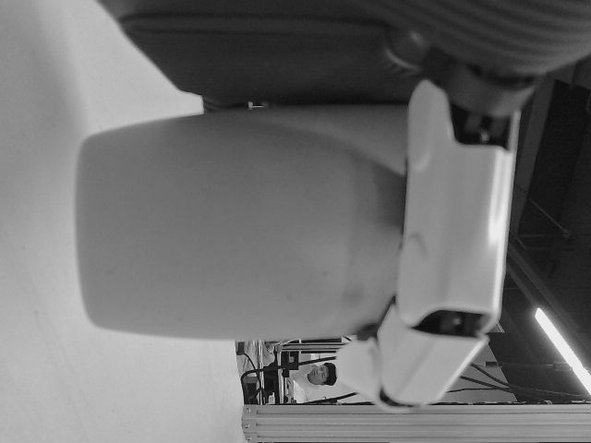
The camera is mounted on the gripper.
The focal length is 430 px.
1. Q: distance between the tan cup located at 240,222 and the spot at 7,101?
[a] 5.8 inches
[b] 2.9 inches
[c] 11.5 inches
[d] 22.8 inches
[a] 5.8 inches
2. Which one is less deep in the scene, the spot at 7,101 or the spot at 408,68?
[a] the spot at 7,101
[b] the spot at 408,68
[b] the spot at 408,68
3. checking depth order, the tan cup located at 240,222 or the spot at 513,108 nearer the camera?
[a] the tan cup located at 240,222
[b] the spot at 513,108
[b] the spot at 513,108
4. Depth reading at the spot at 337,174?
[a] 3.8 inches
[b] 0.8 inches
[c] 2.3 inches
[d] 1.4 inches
[a] 3.8 inches
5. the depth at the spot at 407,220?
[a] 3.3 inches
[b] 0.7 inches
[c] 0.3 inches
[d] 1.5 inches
[a] 3.3 inches
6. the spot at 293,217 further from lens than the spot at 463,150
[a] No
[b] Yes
[b] Yes
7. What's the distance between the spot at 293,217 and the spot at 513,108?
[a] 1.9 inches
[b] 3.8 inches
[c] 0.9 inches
[a] 1.9 inches
